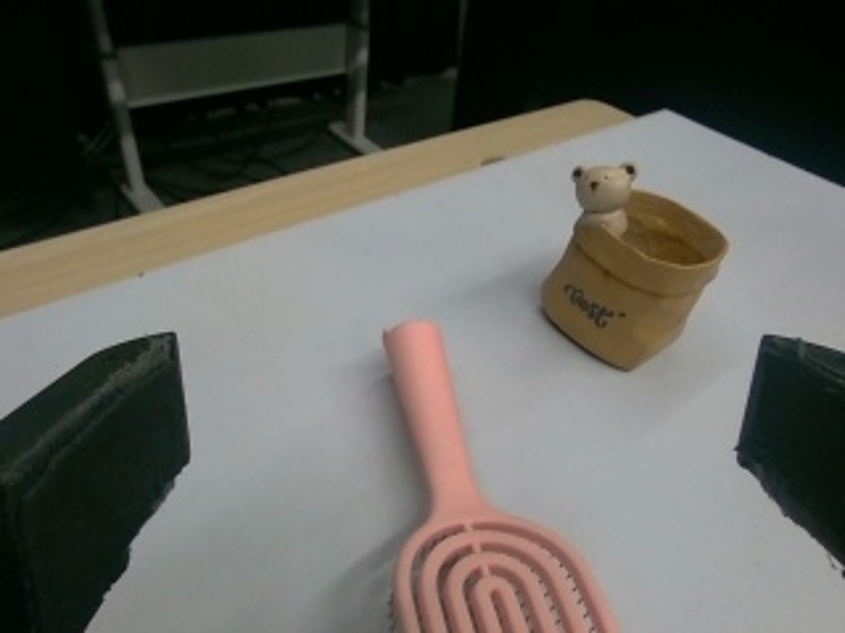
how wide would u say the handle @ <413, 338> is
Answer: 0.9 inches.
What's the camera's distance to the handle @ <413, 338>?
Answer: 11.2 inches.
